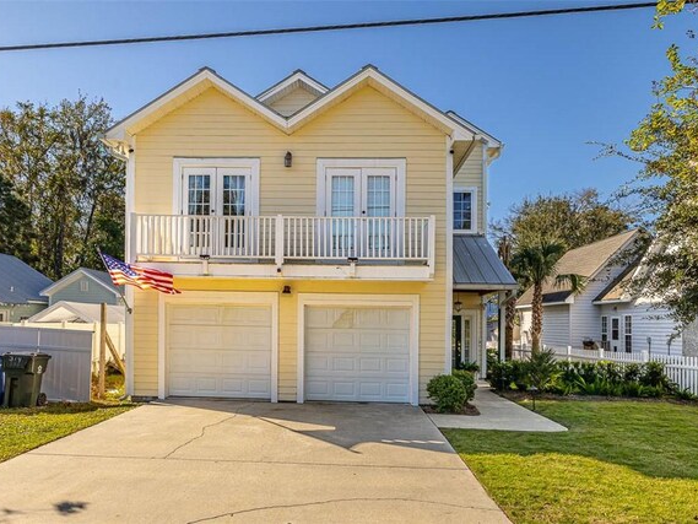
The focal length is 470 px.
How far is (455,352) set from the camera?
48.0 ft

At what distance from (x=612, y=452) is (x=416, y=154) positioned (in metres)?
6.79

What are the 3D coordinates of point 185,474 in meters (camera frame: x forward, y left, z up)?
(5.72, 1.94, -2.53)

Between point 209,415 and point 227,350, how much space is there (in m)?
1.92

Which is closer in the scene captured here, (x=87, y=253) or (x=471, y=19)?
(x=471, y=19)

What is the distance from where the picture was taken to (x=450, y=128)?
1026cm

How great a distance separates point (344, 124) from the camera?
10.7 metres

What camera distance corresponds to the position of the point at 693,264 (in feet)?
29.9

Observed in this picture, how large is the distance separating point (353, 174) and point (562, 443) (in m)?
6.63

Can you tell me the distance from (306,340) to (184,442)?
153 inches

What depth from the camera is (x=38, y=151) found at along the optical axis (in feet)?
109

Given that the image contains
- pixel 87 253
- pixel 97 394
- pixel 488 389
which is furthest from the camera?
pixel 87 253

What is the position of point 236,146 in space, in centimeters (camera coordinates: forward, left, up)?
(1072, 253, 259)

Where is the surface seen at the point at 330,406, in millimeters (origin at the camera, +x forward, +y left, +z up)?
(9929, 379, -3024)

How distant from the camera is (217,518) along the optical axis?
4.52m

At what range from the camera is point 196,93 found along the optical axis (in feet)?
35.4

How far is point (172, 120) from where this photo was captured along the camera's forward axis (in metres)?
10.8

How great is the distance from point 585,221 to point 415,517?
37.8 metres

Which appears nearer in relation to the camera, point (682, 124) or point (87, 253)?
point (682, 124)

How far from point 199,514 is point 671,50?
341 inches

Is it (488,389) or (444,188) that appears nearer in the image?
(444,188)

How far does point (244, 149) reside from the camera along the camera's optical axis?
10725 millimetres

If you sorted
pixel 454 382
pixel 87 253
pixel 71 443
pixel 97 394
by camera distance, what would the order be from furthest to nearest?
pixel 87 253 > pixel 97 394 > pixel 454 382 > pixel 71 443
